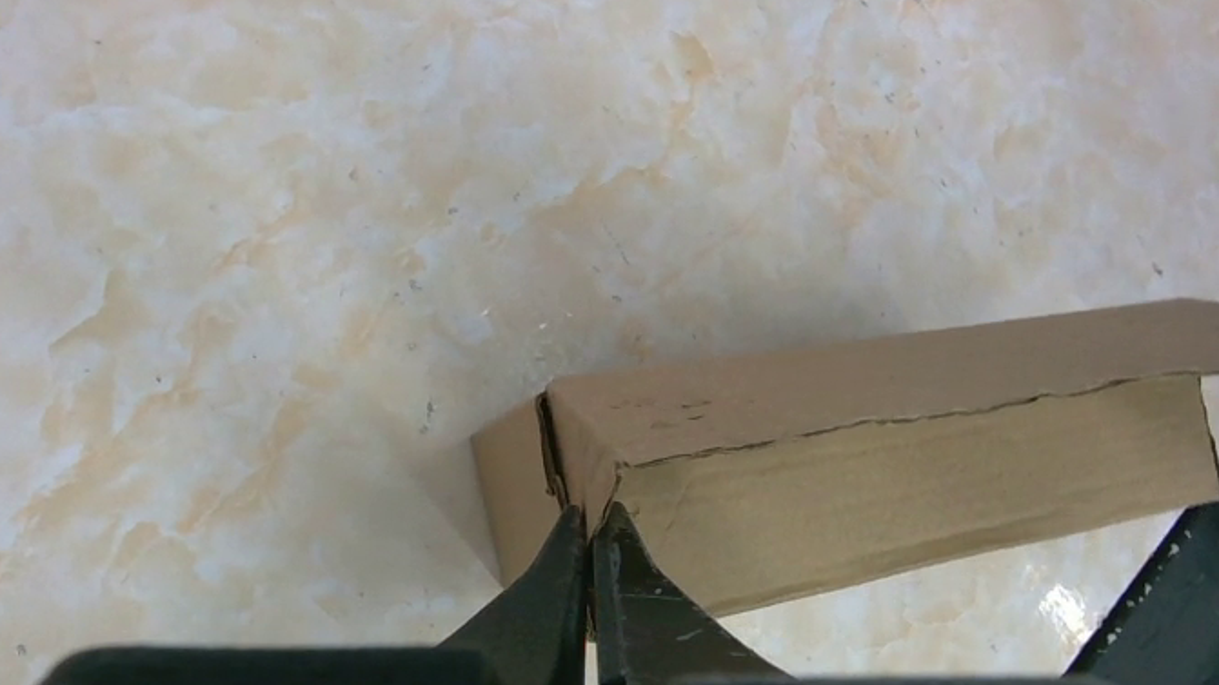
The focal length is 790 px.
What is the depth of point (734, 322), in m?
0.280
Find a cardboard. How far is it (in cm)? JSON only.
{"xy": [831, 466], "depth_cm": 17.7}
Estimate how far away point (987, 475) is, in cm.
18.6
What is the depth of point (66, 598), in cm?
20.3
